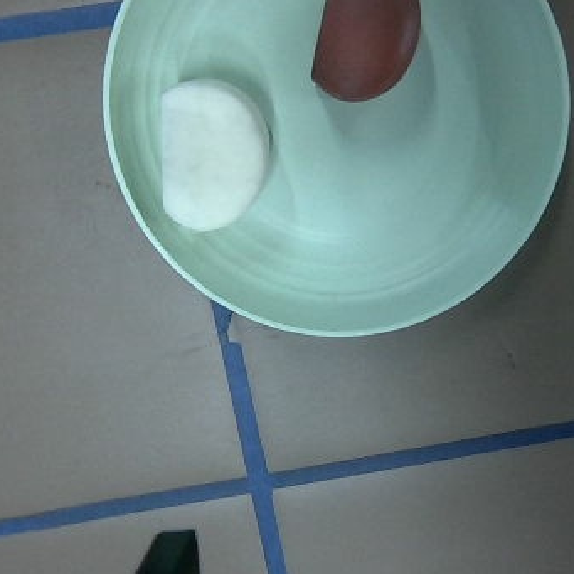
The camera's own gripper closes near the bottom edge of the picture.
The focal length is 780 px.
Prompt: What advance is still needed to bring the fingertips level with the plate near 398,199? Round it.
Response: 22cm.

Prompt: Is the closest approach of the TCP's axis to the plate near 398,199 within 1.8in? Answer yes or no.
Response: No.

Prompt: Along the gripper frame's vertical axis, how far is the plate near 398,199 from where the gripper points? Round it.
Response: 7cm up.

